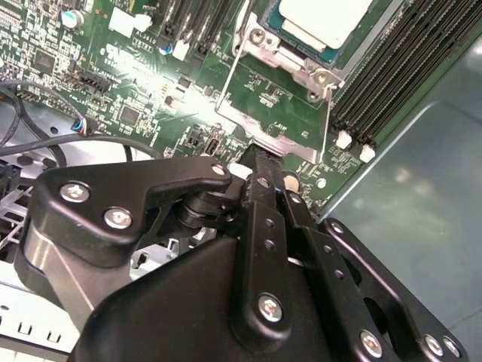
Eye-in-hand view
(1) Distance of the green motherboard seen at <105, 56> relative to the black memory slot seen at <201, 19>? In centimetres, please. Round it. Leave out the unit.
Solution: 6
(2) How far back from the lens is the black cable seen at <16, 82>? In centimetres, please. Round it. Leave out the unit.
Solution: 18
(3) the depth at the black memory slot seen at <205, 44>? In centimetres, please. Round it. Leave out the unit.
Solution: 17
